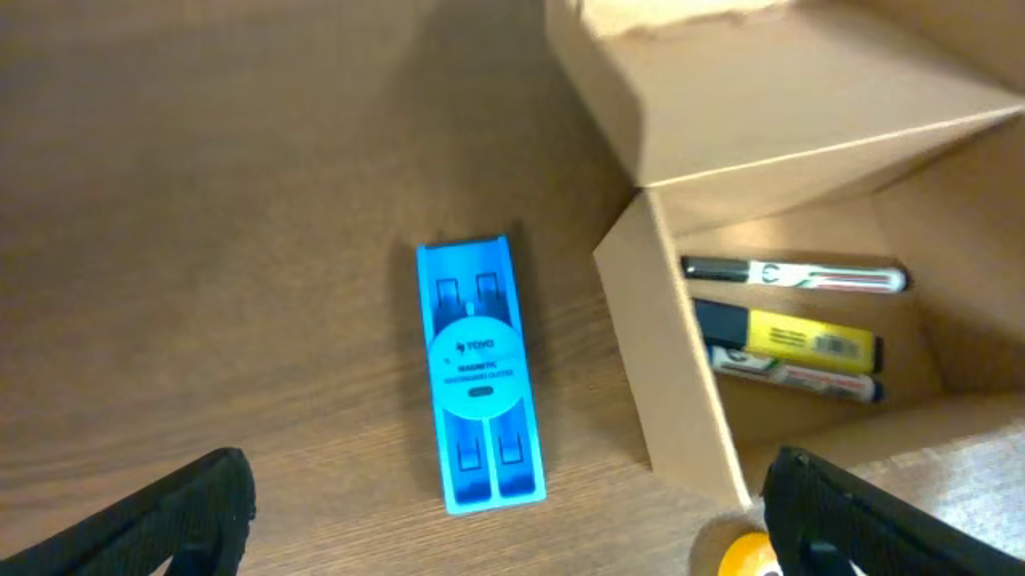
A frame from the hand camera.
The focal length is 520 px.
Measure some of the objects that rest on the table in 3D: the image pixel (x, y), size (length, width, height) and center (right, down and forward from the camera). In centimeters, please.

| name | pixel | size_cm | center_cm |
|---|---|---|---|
| blue whiteboard eraser | [487, 437] | [14.4, 5.2, 2.7] | [-1.9, 4.4, 28.2] |

